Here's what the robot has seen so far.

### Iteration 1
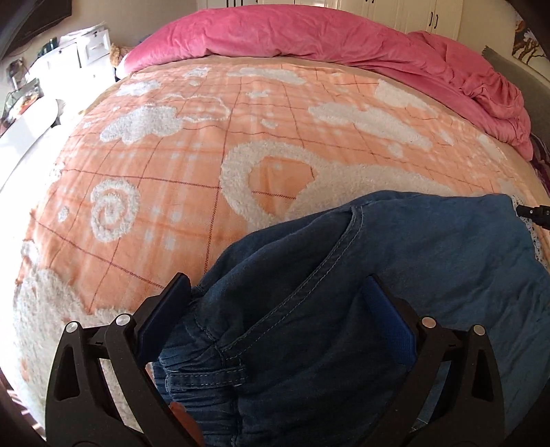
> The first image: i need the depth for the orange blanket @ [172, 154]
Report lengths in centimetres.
17.7 centimetres

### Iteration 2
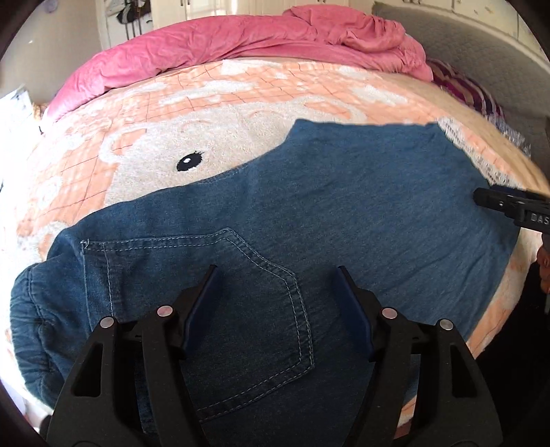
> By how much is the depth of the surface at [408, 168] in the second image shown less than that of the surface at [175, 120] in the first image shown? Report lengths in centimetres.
5.4 centimetres
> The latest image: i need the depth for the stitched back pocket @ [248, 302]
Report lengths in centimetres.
9.8 centimetres
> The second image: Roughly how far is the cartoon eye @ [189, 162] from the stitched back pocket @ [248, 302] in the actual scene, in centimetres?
14.4 centimetres
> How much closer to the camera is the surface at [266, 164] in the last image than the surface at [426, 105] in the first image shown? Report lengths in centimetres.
12.9 centimetres
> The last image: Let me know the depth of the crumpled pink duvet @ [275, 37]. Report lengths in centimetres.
54.5 centimetres
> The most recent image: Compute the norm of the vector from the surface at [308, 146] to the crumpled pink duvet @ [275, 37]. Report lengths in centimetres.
69.1 centimetres
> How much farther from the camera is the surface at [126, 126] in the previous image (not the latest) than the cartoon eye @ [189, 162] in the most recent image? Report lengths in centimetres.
3.2 centimetres
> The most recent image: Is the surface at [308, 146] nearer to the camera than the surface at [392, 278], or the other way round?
the surface at [392, 278]
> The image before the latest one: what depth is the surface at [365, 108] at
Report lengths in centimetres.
26.4 centimetres
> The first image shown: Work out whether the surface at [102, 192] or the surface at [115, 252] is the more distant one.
the surface at [102, 192]
